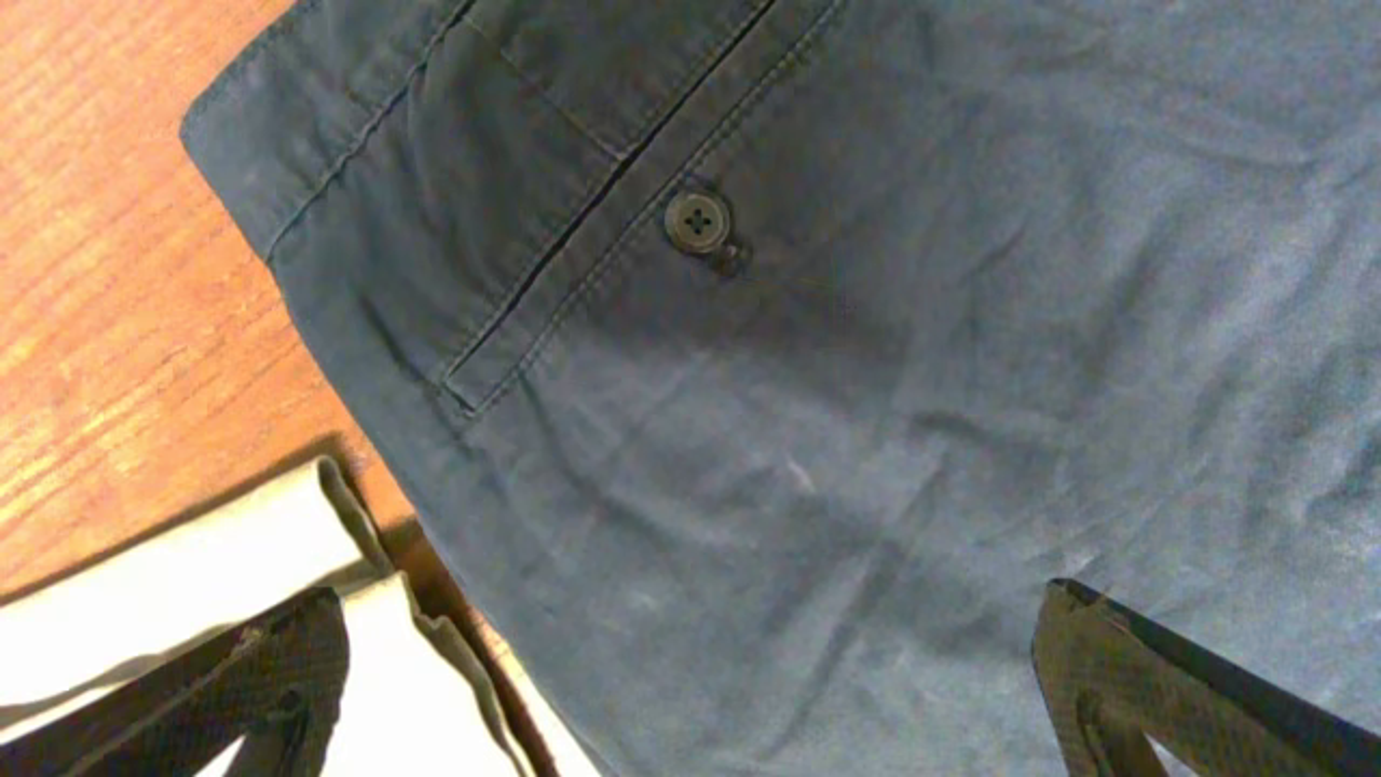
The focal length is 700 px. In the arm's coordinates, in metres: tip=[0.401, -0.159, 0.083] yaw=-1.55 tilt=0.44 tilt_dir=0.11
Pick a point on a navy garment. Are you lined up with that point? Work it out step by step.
Navy garment: pixel (760, 471)
Spot straight below the gripper: (698, 535)
Offset right in the picture ≈ 0.014 m
Offset up in the picture ≈ 0.016 m
Picture right, in the arm's axes = (cos(yaw), sin(yaw)) = (cos(-1.55), sin(-1.55)) = (0.021, -1.000)
Picture up, in the arm's axes = (-sin(yaw), cos(yaw)) = (1.000, 0.021)
Move = offset right × picture right + offset up × picture up = 0.014 × (0.021, -1.000) + 0.016 × (1.000, 0.021) = (0.016, -0.014) m
Goal = tip + move = (0.401, -0.159) + (0.016, -0.014) = (0.417, -0.173) m
Length of the move = √(0.016² + (-0.014)²) = 0.021 m
Lined up (within 0.02 m)? 0.021 ≥ 0.02, so no
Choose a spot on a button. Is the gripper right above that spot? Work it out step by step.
Button: pixel (698, 212)
Spot straight below the gripper: (698, 535)
Offset right in the picture ≈ 0.000 m
Offset up in the picture ≈ 0.077 m
Picture right, in the arm's axes = (cos(yaw), sin(yaw)) = (cos(-1.55), sin(-1.55)) = (0.021, -1.000)
Picture up, in the arm's axes = (-sin(yaw), cos(yaw)) = (1.000, 0.021)
Move = offset right × picture right + offset up × picture up = 0.000 × (0.021, -1.000) + 0.077 × (1.000, 0.021) = (0.077, 0.002) m
Goal = tip + move = (0.401, -0.159) + (0.077, 0.002) = (0.478, -0.157) m
Length of the move = √(0.077² + 0.002²) = 0.077 m
Lined up (within 0.02 m)? 0.077 ≥ 0.02, so no
